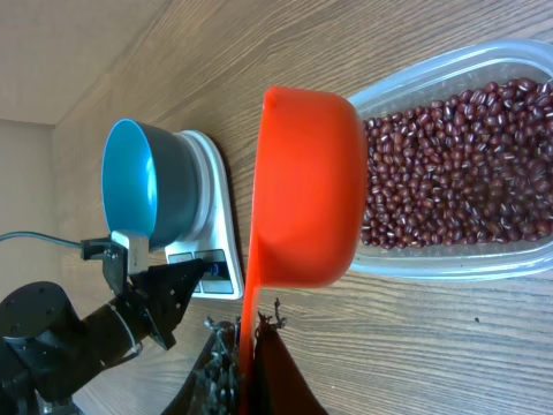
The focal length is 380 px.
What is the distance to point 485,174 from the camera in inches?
8.94

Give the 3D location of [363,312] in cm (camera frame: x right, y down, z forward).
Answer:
(7.6, 9.2, 33.2)

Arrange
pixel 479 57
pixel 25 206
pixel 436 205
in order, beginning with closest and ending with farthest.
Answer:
1. pixel 479 57
2. pixel 436 205
3. pixel 25 206

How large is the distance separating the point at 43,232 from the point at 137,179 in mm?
717

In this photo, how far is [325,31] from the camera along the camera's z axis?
0.347 m

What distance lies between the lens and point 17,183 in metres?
0.982

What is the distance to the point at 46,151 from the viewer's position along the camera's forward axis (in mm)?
1029

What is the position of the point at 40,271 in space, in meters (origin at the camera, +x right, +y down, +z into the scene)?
(-0.673, 0.183, 1.025)

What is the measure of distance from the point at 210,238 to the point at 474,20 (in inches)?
13.19

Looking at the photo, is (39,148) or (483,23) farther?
(39,148)

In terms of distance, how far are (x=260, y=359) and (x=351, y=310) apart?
0.284 metres

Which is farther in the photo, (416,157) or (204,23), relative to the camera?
(204,23)

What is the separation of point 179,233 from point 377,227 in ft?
0.817

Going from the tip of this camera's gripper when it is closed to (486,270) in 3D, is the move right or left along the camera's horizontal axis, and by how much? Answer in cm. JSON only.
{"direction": "right", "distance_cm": 11.2}

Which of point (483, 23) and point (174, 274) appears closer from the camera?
point (483, 23)

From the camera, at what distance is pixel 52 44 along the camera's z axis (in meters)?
0.625

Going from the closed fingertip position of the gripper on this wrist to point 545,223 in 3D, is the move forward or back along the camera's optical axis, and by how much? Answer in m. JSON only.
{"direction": "forward", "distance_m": 0.106}

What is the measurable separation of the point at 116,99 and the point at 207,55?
31.1 centimetres

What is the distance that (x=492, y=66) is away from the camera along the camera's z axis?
0.196 metres

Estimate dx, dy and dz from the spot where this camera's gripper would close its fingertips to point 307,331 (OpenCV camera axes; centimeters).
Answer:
(3.6, 9.1, 28.6)

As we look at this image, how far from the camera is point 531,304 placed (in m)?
0.244

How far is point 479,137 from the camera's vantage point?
0.741 feet

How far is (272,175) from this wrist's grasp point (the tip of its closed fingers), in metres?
0.043

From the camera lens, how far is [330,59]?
344mm

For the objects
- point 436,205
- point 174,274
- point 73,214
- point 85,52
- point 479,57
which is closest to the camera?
point 479,57

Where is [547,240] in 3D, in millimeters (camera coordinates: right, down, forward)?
(138, 17, 197)

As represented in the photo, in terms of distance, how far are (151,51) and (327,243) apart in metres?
0.606
